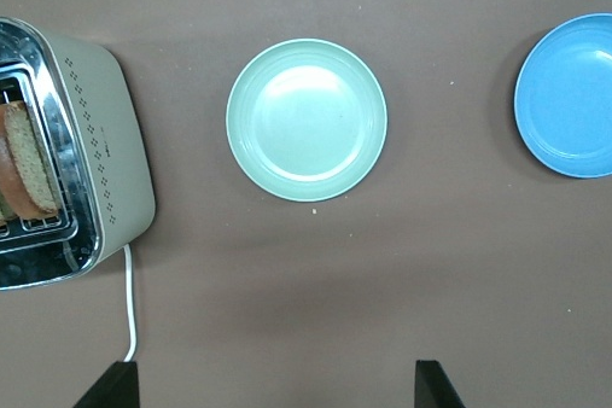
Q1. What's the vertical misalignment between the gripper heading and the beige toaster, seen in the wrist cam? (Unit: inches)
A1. up 3.5 inches

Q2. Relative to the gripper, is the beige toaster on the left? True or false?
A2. true

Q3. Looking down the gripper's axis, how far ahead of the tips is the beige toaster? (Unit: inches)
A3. around 13.1 inches

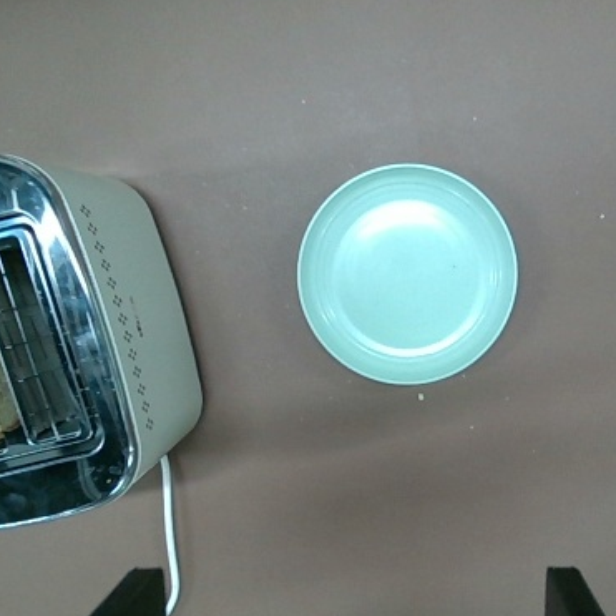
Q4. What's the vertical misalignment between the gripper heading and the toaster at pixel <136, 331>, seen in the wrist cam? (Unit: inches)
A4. up 1.5 inches

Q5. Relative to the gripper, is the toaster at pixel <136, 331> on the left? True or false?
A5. true

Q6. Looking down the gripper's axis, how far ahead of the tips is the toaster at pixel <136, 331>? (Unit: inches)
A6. around 12.5 inches

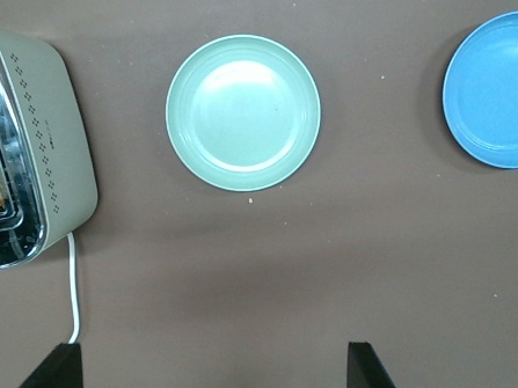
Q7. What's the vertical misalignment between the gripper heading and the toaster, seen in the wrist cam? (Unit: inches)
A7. up 3.2 inches

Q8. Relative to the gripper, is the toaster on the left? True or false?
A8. true

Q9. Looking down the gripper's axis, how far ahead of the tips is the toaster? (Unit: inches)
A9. around 13.6 inches

